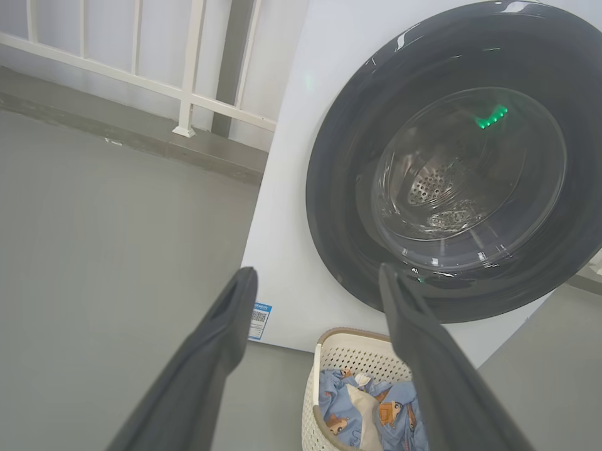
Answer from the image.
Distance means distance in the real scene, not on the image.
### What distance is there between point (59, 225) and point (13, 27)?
85.1 cm.

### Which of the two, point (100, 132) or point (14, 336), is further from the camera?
Point (100, 132).

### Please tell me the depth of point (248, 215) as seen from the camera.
106.2 cm.

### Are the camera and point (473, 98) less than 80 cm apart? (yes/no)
Yes.

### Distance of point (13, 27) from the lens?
107.6 cm.

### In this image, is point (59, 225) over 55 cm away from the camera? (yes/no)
Yes.

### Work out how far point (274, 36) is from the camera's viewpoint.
107.1 cm.

